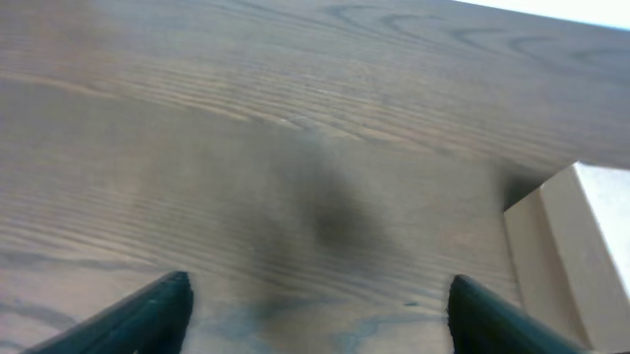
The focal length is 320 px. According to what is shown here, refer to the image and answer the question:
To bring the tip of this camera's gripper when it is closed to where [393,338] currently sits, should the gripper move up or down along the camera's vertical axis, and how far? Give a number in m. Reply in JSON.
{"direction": "down", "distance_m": 0.104}

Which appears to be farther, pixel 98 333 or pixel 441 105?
pixel 441 105

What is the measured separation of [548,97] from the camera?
1.464 ft

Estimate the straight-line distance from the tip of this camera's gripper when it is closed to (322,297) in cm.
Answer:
20.2

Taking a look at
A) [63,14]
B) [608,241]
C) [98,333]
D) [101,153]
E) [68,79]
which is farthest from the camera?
[63,14]

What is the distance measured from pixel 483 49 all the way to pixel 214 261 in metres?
0.489

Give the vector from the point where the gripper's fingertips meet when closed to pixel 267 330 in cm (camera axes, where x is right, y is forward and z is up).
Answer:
(-4.1, 17.1, -9.5)

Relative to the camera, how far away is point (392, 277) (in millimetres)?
298

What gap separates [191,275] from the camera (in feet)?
0.933

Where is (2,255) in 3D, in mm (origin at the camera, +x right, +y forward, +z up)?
(-278, 280, -69)

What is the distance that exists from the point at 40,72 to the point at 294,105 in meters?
0.319

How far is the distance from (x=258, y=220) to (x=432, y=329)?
7.37 inches

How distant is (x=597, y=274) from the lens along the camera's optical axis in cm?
22.1

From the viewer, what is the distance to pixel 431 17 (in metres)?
0.523

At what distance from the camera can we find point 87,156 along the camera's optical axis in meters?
0.337

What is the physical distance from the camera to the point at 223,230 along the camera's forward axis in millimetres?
308

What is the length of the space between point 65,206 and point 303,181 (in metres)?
0.234

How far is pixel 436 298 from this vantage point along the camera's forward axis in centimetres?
29.2

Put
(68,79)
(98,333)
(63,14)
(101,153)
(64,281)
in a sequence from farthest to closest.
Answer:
1. (63,14)
2. (68,79)
3. (101,153)
4. (64,281)
5. (98,333)

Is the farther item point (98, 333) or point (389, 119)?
point (389, 119)

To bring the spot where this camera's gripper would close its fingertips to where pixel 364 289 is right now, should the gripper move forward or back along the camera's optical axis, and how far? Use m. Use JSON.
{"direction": "forward", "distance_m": 0.195}

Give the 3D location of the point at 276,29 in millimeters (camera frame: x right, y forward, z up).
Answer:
(-62, 474, 220)

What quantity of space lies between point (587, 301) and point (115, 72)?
53.3cm

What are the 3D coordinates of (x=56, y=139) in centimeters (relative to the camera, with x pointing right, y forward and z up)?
(-28.5, 34.6, 4.2)

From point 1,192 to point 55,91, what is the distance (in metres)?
0.137

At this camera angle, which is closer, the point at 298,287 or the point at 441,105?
the point at 298,287

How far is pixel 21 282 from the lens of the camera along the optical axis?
0.269 m
